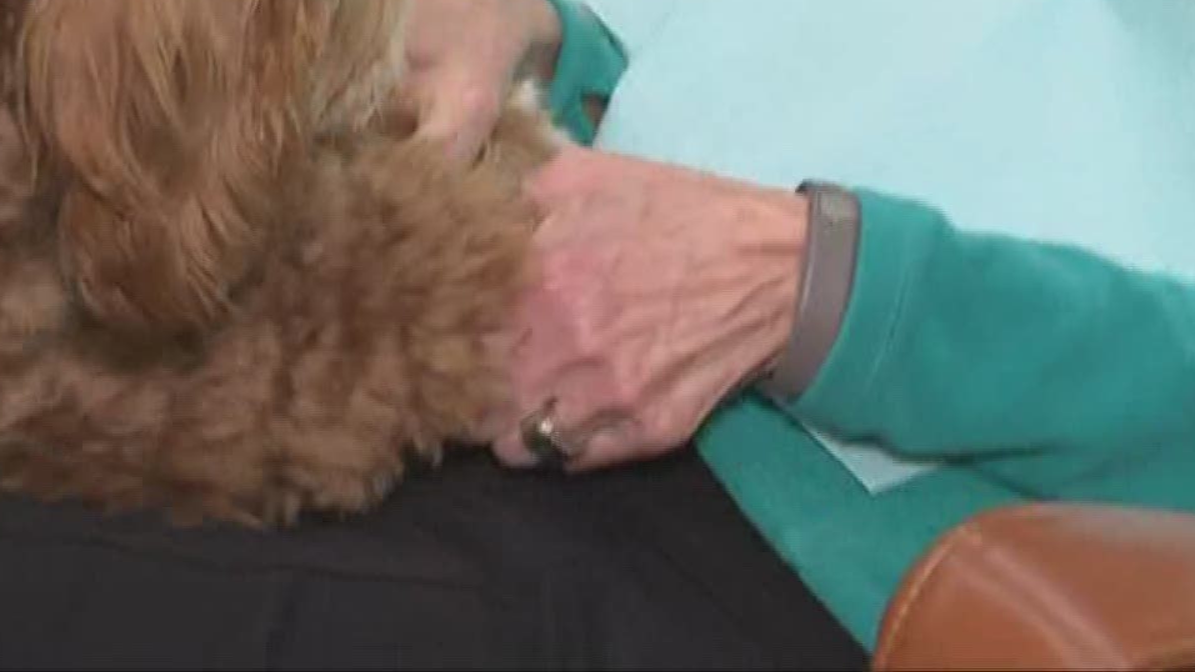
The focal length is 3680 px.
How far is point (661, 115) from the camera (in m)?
1.134
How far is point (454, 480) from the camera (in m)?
1.035
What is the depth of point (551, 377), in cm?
102.9
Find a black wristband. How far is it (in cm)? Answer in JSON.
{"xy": [820, 289], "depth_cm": 101.4}
